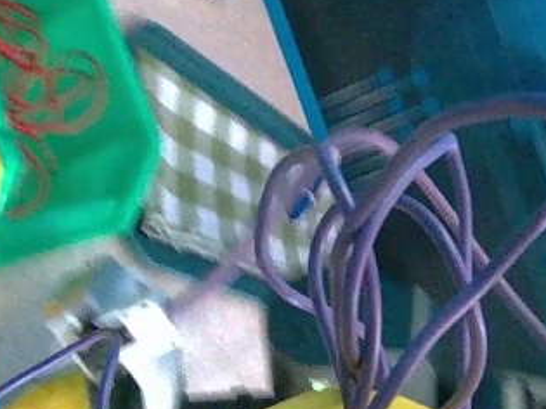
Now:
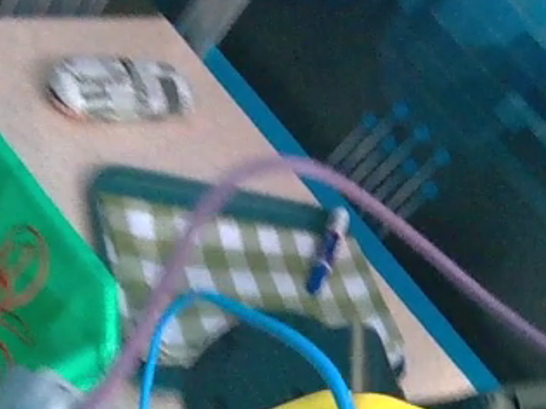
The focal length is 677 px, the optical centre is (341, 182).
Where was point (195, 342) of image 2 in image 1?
[188, 227]
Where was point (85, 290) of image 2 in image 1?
[128, 142]
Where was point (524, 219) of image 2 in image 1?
[494, 219]
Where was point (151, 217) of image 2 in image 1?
[177, 90]
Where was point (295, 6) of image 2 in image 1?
out of view
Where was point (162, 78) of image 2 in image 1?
out of view
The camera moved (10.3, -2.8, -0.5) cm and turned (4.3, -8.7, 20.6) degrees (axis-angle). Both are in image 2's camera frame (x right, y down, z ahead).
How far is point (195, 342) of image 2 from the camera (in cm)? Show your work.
In image 1: (188, 227)
Lens distortion: small
Corrected for the turn = (188, 227) rotated by (-4.3, 8.7, -20.6) degrees = (324, 308)
Shift in x = 324 - 195 = 129 px
Pixels from centre = 324 - 341 = -17 px
Depth = (focal length · move right - pixels from centre · move ahead) / shift = (677 · 10.3 - (-17) · (-0.5)) / 129 = (6973.1 - 8.5) / 129 = 6964.6 / 129 = 54.0 cm
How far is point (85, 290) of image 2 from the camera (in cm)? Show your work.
In image 1: (128, 142)
Lens distortion: small
Corrected for the turn = (128, 142) rotated by (-4.3, 8.7, -20.6) degrees = (243, 249)
Shift in x = 243 - 85 = 158 px
Pixels from centre = 243 - 341 = -98 px
Depth = (focal length · move right - pixels from centre · move ahead) / shift = (677 · 10.3 - (-98) · (-0.5)) / 158 = (6973.1 - 49) / 158 = 6924.1 / 158 = 43.8 cm
